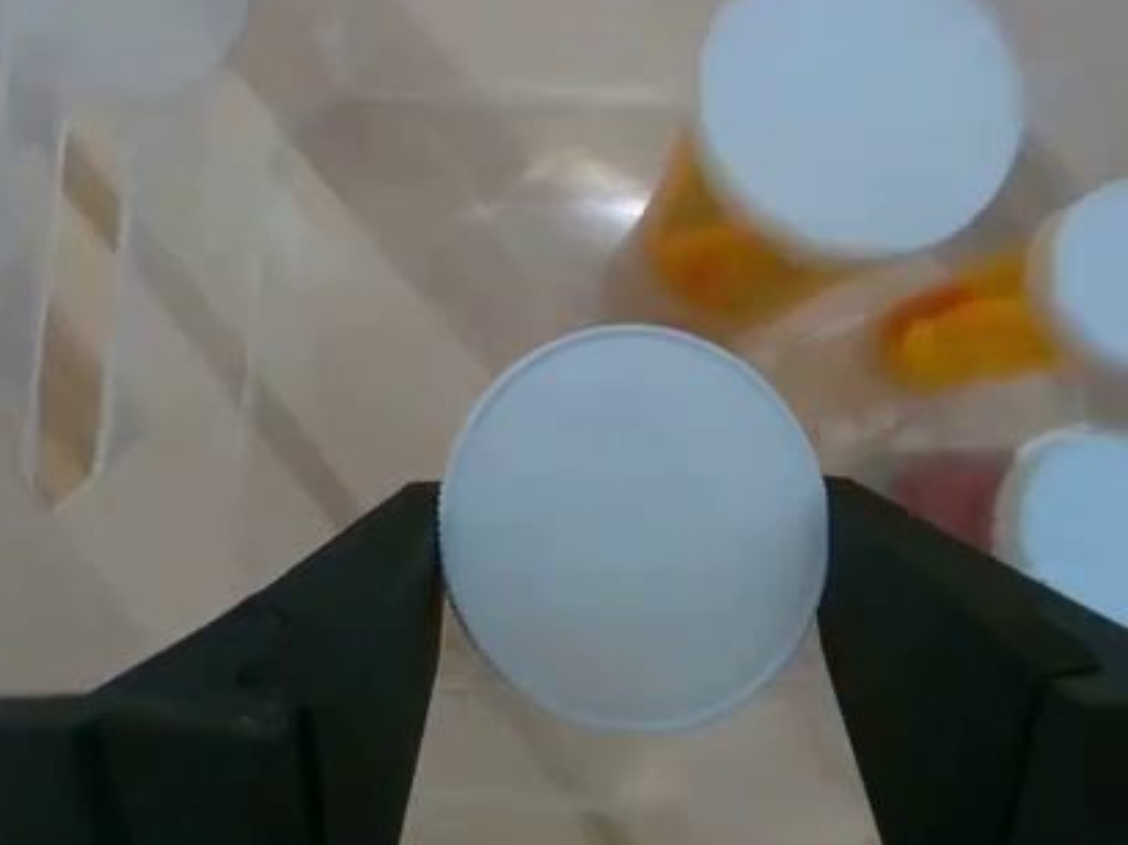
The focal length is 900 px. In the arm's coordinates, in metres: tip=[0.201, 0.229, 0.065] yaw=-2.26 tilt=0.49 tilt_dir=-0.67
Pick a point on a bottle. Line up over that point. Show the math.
Bottle: pixel (634, 527)
Going straight down, the gripper lands at: (603, 508)
Offset right in the image ≈ 0.001 m
Offset up in the image ≈ -0.002 m
Image right, in the arm's axes = (cos(yaw), sin(yaw)) = (cos(-2.26), sin(-2.26)) = (-0.636, -0.772)
Image up, in the arm's axes = (-sin(yaw), cos(yaw)) = (0.772, -0.636)
Move = offset right * image right + offset up * image up = 0.001 * (-0.636, -0.772) + (-0.002) * (0.772, -0.636) = (-0.002, 0.001) m
Goal = tip + move = (0.201, 0.229) + (-0.002, 0.001) = (0.199, 0.230) m
Length of the move = sqrt((-0.002)^2 + 0.001^2) = 0.002 m
Already lined up (within 0.02 m)? 0.002 < 0.02, so yes
